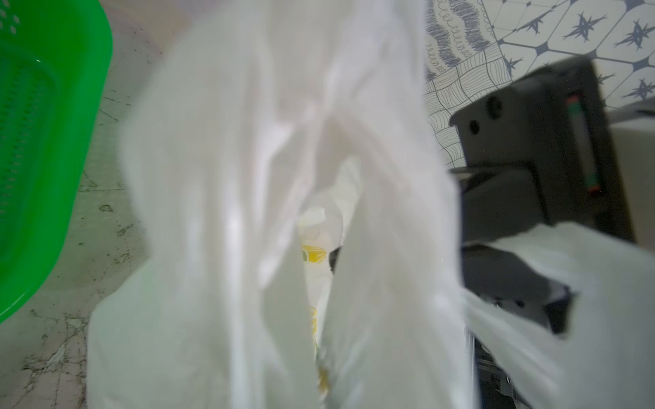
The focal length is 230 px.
[request] If I'm looking through this camera, how far away is pixel (113, 252)? Give it in inches.
[reply] 9.2 inches.
[request] Which one is more distant from the lens: pixel (68, 196) or pixel (85, 395)?
[reply] Pixel (85, 395).
[request] I want to know how far pixel (74, 270) is from the camera. Give it in inches.
[reply] 8.4 inches.
[request] Depth to pixel (580, 194), please. Give it in inches.
[reply] 3.1 inches.
[request] What is the depth value of pixel (69, 320)? Give it in inches.
[reply] 8.1 inches.
[request] Please determine how far apart pixel (68, 196) and pixel (85, 395) are. Give it in inches.
[reply] 7.0 inches.
[request] how far away is pixel (69, 314) from pixel (113, 252)
Give it in inches.
[reply] 2.2 inches.
